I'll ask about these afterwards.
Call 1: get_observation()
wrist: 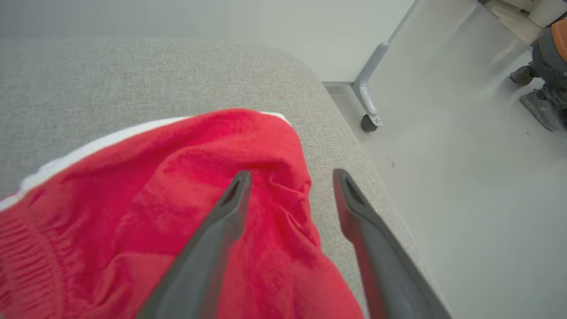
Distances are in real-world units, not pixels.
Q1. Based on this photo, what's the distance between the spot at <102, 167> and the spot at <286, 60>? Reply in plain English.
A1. It's about 272 millimetres.

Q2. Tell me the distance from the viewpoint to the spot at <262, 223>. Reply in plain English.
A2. The camera is 127 millimetres from the spot at <262, 223>.

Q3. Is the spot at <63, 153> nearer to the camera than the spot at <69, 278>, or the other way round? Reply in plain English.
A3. Pretty sure it's the spot at <69, 278>.

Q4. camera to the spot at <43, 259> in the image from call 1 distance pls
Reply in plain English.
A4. Around 81 millimetres.

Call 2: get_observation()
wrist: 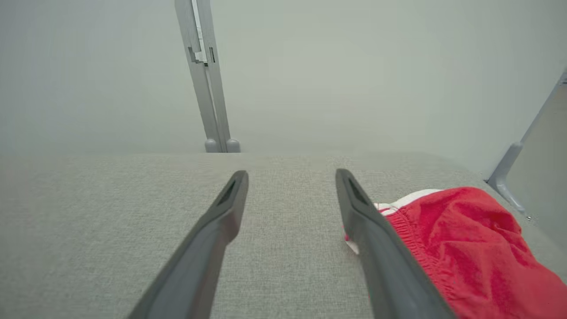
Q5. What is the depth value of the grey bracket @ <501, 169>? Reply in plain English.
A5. Approximately 738 millimetres.

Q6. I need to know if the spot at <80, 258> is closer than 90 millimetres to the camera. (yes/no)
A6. no

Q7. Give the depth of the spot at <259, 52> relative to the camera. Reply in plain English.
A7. Depth: 549 millimetres.

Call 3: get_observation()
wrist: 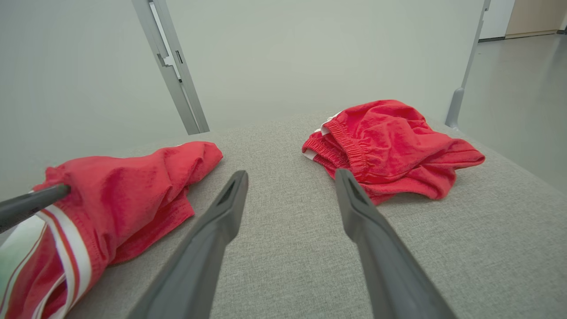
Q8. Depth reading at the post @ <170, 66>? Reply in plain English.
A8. About 635 millimetres from the camera.

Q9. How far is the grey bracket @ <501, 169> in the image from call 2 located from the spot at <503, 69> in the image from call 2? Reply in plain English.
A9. Around 373 millimetres.

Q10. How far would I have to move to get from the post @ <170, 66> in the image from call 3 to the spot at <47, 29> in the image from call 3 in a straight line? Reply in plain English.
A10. roughly 317 millimetres

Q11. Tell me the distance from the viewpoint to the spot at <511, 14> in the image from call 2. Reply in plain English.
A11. The camera is 485 millimetres from the spot at <511, 14> in the image from call 2.

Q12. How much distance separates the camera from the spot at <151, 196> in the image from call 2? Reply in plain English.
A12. Depth: 288 millimetres.

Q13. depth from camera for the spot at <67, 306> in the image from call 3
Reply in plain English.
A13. I'd estimate 148 millimetres.

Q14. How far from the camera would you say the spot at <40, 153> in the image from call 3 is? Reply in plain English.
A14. The spot at <40, 153> in the image from call 3 sits about 702 millimetres away.

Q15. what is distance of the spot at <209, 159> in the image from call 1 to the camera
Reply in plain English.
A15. Maybe 117 millimetres.

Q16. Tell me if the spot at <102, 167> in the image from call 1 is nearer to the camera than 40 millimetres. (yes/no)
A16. no

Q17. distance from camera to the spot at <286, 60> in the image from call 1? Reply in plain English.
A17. Close to 309 millimetres.

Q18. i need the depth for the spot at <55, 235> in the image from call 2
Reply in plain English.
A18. It's about 233 millimetres away.

